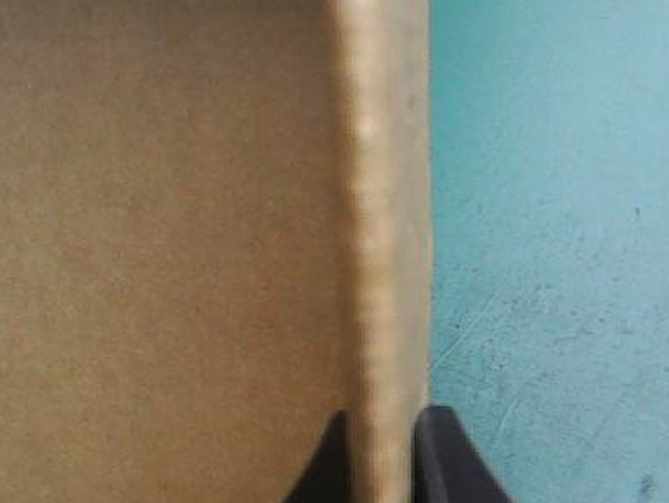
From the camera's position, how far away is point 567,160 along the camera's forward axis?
0.471 metres

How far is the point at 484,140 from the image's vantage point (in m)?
0.485

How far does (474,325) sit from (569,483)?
9.2 centimetres

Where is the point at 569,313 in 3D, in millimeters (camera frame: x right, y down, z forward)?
(123, 33, 434)

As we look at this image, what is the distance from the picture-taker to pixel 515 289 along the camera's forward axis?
0.445m

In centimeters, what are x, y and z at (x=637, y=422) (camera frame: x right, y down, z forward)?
(14.9, 8.4, 40.6)

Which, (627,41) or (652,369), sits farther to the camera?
(627,41)

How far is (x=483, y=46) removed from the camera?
0.512m

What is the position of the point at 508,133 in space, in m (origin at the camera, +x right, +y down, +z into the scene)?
(0.102, -0.069, 0.484)

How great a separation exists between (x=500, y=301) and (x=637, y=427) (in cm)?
9.3

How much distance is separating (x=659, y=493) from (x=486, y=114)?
229 mm

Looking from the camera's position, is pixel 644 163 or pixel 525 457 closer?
pixel 525 457

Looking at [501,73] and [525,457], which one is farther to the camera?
[501,73]

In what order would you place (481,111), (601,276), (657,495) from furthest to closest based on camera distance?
(481,111)
(601,276)
(657,495)

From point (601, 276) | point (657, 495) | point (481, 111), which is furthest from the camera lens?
point (481, 111)

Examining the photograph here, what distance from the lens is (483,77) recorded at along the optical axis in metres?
0.503

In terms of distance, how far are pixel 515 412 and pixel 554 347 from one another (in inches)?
1.57

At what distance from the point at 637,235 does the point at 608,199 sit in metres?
0.026

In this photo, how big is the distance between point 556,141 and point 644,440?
0.570 ft

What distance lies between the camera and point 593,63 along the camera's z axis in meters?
0.493

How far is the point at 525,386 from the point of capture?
0.423 metres

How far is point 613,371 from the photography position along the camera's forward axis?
0.418m

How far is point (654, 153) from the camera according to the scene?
46.2cm
